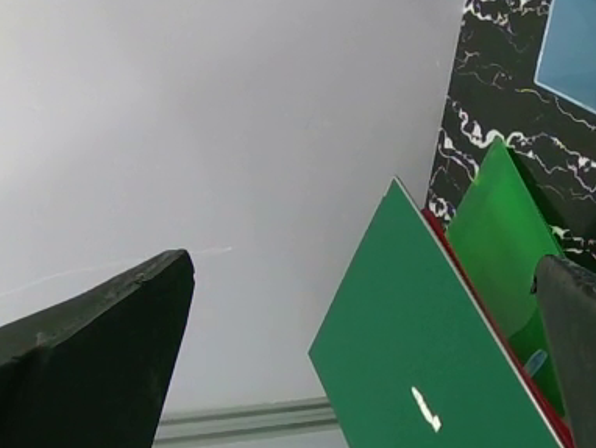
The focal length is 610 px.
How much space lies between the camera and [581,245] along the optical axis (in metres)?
0.474

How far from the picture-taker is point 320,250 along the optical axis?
727mm

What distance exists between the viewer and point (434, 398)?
1.669ft

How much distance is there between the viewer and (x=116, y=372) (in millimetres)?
113

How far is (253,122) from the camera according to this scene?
0.638 m

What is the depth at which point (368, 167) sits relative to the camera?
2.298ft

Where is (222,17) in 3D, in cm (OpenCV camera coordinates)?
(-7.2, -19.8, 58.5)

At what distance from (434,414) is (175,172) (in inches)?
13.52

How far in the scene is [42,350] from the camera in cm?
9.0

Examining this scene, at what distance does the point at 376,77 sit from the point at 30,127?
345 millimetres

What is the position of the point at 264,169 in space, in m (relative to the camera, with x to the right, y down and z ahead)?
(-0.035, -0.059, 0.664)

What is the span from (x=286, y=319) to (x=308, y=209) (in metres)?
0.143

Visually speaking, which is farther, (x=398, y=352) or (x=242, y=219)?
(x=242, y=219)

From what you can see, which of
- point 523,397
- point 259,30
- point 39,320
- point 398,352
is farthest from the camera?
point 259,30

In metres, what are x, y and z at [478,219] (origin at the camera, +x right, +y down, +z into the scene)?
(0.185, -0.005, 0.609)

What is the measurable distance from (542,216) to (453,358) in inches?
5.81

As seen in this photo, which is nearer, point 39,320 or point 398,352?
point 39,320

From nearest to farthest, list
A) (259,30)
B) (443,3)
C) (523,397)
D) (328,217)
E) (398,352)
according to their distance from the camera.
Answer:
(523,397) < (398,352) < (259,30) < (443,3) < (328,217)

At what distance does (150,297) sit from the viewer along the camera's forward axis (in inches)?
5.07

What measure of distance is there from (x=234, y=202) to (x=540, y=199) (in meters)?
0.319

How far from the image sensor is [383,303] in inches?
22.35

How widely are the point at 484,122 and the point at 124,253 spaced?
0.398 metres

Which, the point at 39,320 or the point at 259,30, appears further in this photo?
the point at 259,30
